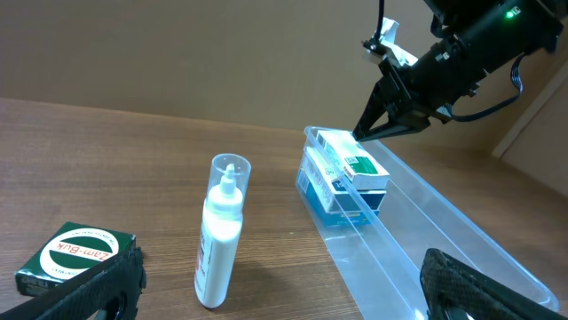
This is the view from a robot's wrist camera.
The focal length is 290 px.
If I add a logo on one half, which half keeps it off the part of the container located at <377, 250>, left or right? Left.
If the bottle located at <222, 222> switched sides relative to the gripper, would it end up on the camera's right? Yes.
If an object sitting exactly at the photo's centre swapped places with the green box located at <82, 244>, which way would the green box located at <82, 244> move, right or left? Right.
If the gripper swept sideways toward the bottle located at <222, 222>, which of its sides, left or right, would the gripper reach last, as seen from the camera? Left.
